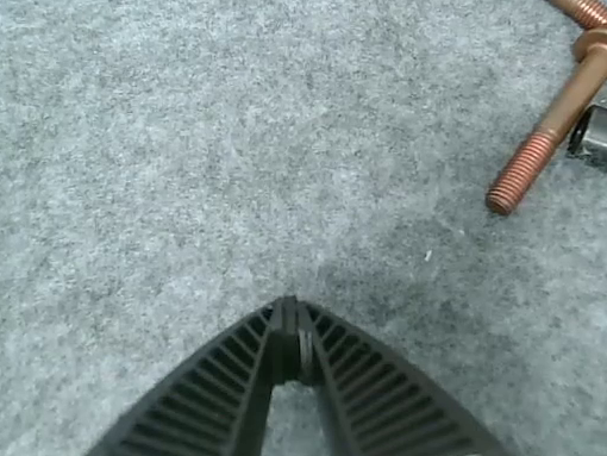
**Question:** depth from camera for the point at column 570, row 367
(in mm)
**Answer:** 149 millimetres

**Question:** the depth at the point at column 220, row 299, in mm?
**Answer:** 164 millimetres

**Question:** So how far away from us is the point at column 121, row 400 in this picture, in mm?
**Answer:** 156 millimetres

**Question:** From this vantage point, how far off is the point at column 561, row 292, in mm?
**Answer:** 156 millimetres

